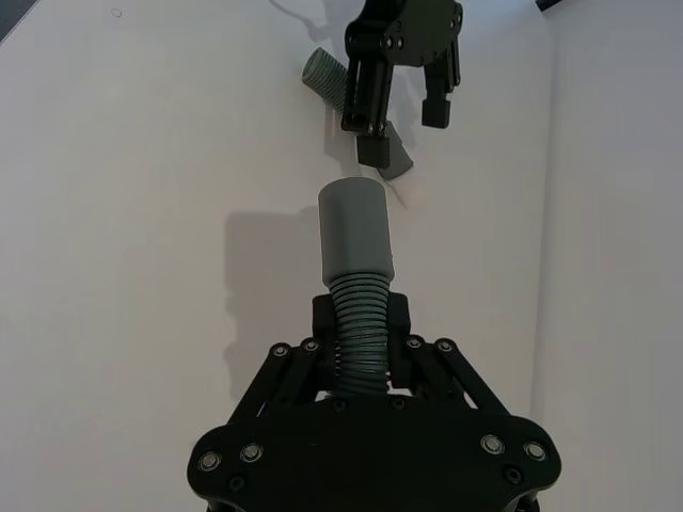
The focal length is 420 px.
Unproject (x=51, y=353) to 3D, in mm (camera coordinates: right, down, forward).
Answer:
(-118, 40, 168)

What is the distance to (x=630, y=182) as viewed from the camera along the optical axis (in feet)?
1.582

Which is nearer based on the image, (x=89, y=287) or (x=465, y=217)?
(x=89, y=287)

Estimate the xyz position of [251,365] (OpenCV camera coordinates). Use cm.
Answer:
(-5.0, 5.9, 22.7)

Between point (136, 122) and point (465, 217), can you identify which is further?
point (465, 217)

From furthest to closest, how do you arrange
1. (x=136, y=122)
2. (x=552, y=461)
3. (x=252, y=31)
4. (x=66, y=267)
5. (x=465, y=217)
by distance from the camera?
(x=465, y=217) → (x=252, y=31) → (x=136, y=122) → (x=66, y=267) → (x=552, y=461)

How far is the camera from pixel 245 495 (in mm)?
90

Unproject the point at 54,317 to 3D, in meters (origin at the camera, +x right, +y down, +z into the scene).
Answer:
(-0.119, 0.025, 0.172)

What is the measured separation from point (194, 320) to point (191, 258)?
0.032 metres

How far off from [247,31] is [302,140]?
0.248ft

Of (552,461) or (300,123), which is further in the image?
(300,123)

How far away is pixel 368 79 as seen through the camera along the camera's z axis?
218 mm

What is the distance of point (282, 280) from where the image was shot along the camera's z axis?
256mm

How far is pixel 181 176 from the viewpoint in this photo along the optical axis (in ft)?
0.740

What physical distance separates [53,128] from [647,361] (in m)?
0.498

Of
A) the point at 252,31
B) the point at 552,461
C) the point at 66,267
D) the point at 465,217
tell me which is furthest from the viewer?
the point at 465,217

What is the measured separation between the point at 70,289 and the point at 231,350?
0.081 metres

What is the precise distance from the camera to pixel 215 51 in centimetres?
24.9

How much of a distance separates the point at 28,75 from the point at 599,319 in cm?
52.0

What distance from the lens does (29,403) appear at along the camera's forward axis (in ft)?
0.524

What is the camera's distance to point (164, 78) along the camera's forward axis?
0.751ft

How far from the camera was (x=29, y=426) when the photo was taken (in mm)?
158

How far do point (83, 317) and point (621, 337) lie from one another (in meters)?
0.473
